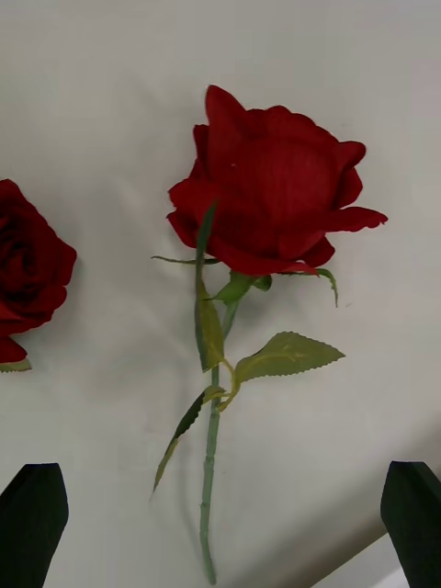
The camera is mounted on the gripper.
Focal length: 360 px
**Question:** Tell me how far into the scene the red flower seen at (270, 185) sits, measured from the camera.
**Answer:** 13 centimetres

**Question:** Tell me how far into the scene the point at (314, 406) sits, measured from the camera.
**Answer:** 22 centimetres

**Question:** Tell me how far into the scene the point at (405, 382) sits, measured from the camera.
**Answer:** 22 centimetres

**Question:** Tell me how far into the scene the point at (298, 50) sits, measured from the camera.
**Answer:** 17 centimetres

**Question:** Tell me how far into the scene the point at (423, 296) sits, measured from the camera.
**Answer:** 20 centimetres

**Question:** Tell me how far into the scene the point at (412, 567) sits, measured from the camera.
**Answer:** 9 centimetres

